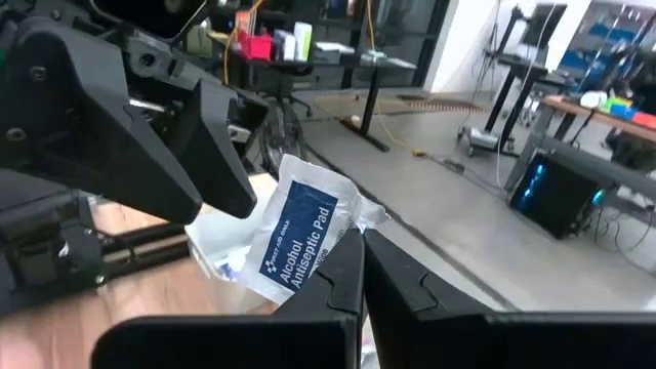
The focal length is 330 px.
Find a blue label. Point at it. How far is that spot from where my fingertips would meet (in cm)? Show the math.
Where the fingertips would meet: pixel (366, 240), depth ≈ 10.9 cm
Blue label: pixel (292, 254), depth ≈ 11.8 cm
Forward = object depth - fingertip depth = 11.8 - 10.9 = 0.9 cm
Right of the fingertips ≈ -2.5 cm
Down from the fingertips ≈ 0.7 cm
Distance = √(forward² + right² + down²) = √(0.9² + (-2.5)² + 0.7²) = 2.7 cm
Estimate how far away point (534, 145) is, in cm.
262.2
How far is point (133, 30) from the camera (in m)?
0.163
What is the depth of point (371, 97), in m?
3.093
